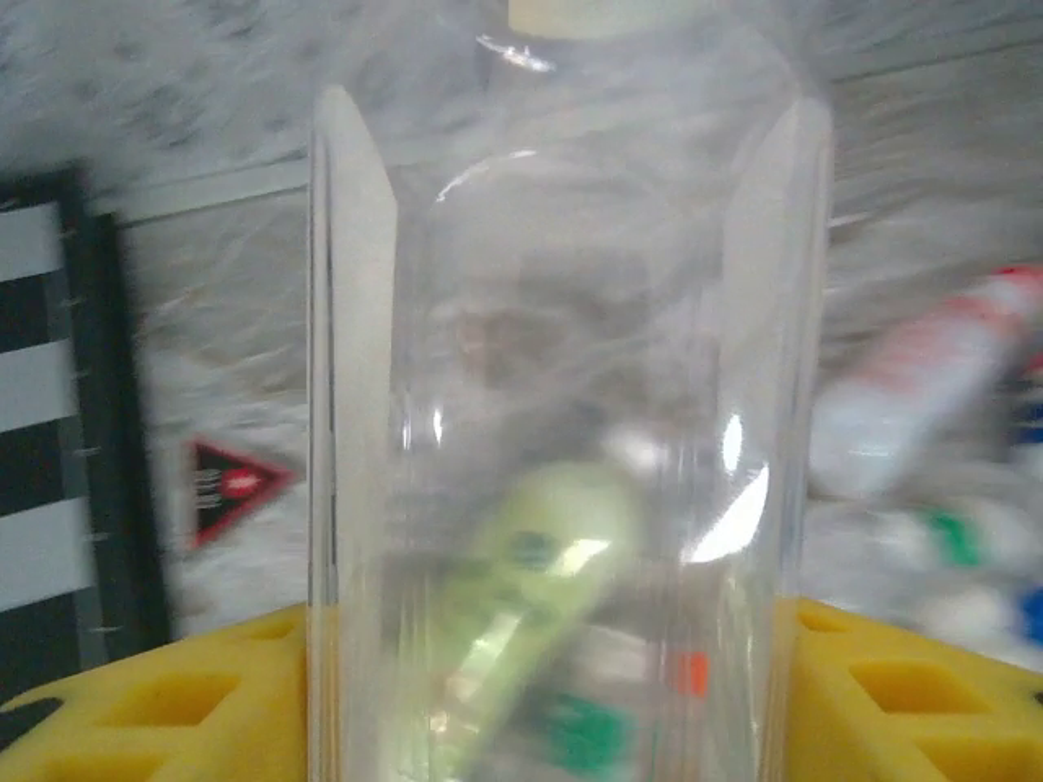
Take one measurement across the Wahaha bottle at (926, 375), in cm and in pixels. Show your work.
Physical span ≈ 5.3 cm
Opposite edges: (886, 335), (960, 409)
Span in pixels = √((960 - 886)² + (409 - 335)²) = 105 px
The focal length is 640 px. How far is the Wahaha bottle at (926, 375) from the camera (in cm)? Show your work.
Distance from the camera = focal length · physical span / span in pixels = 640 · 5.3 / 105 = 32.3 cm
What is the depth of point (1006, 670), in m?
0.066
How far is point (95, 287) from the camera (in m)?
0.323
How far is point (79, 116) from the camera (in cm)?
34.3
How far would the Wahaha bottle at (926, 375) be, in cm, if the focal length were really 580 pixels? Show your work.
Distance from the camera = focal length · physical span / span in pixels = 580 · 5.3 / 105 = 29.3 cm
